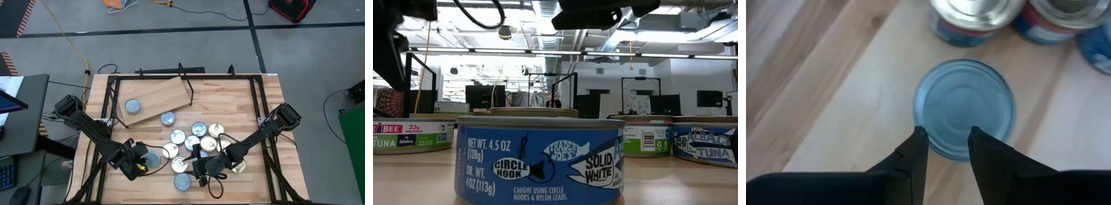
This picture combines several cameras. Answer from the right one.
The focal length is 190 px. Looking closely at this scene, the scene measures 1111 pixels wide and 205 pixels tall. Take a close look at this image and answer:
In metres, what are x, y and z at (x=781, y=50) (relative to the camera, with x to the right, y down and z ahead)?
(-0.147, -0.053, 0.180)

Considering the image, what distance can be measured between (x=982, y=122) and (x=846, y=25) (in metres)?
0.16

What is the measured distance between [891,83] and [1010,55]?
12.7 centimetres

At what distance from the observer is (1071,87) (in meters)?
0.19

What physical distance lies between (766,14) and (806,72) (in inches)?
2.83

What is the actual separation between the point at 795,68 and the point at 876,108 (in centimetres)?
8.9

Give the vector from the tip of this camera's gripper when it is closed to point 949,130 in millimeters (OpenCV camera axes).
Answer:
(6, 3, 43)

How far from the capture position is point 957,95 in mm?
155

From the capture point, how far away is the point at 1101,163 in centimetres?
18.7

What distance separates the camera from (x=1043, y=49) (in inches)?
7.73

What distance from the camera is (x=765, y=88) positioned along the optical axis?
17.5 cm

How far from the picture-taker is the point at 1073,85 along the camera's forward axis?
0.638 ft

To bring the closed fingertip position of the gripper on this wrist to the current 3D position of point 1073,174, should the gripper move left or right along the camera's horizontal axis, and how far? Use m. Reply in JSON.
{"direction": "right", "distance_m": 0.018}

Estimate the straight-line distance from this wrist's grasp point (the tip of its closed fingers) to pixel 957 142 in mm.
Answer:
45

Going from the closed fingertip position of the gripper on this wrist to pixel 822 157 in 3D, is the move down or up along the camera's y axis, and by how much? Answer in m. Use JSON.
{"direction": "down", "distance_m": 0.031}

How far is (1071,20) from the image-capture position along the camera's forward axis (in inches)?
6.17

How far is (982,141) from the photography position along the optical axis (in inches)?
3.32

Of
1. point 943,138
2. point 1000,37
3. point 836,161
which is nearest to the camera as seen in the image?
point 943,138

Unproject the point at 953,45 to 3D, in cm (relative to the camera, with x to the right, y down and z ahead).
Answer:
(2.4, -6.0, 18.9)

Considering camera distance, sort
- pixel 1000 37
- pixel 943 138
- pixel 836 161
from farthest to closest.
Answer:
pixel 1000 37 → pixel 836 161 → pixel 943 138

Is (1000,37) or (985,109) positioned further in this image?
(1000,37)

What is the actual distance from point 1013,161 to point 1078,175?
3.0 cm

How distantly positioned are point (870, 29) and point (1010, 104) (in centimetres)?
15.2

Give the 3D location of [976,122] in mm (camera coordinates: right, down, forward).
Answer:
(38, 15, 154)

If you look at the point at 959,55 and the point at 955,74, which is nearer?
the point at 955,74

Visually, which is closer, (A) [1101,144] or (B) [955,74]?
(B) [955,74]

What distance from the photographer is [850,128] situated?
177 mm
